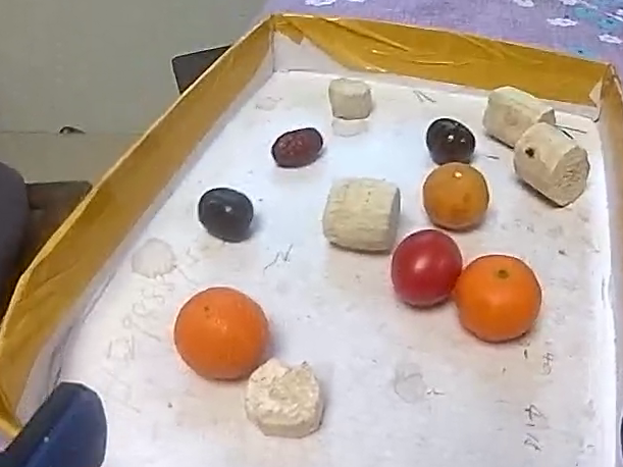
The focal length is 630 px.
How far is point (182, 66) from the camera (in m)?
1.09
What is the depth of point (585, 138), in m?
0.36
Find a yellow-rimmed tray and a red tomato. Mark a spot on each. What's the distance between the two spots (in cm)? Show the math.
Yellow-rimmed tray: pixel (459, 458), depth ≈ 20.3 cm
Red tomato: pixel (424, 269), depth ≈ 24.6 cm
Difference in the image plane ≈ 6.3 cm
Depth difference = 24.6 − 20.3 = 4.3 cm
Total distance = √(difference in the image plane² + depth difference²) = √(6.3² + 4.3²) = 7.6 cm
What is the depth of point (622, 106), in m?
0.32
